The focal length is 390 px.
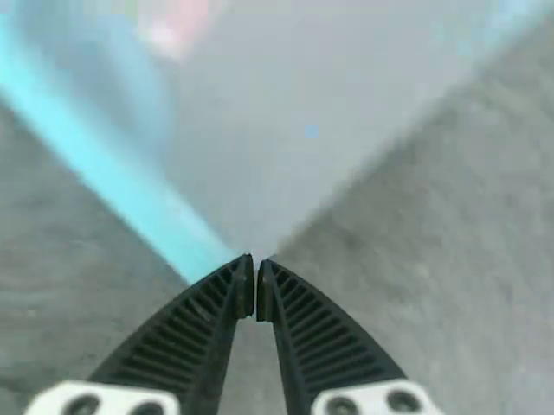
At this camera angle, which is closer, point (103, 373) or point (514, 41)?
point (103, 373)

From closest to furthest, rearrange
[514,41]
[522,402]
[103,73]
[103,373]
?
[103,373], [103,73], [514,41], [522,402]

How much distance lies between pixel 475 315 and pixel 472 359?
28mm

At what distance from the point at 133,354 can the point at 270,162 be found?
0.333 feet

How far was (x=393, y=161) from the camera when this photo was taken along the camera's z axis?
0.189 m

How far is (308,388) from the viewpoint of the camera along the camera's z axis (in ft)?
0.263

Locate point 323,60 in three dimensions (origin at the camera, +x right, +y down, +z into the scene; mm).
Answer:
(16, -64, 168)

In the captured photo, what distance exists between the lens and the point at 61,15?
137mm

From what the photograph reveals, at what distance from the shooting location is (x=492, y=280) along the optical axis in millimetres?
224

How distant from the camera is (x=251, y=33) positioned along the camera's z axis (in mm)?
157

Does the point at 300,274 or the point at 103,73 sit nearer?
the point at 103,73

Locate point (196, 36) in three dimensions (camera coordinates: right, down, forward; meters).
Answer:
(-0.034, -0.066, 0.151)

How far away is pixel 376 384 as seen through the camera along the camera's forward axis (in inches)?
3.15

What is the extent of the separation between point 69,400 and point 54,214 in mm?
97

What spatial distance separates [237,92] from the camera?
160 mm

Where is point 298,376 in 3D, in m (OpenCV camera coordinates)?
(0.003, 0.036, 0.084)

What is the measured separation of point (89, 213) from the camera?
15.1 centimetres

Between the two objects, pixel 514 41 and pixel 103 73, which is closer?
pixel 103 73

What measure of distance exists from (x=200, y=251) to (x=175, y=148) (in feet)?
0.145

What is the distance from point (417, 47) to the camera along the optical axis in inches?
7.14

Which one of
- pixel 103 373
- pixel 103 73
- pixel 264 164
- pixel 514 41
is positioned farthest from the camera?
pixel 514 41

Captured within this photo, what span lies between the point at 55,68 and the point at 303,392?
13.6cm

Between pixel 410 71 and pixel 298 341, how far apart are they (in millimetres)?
142
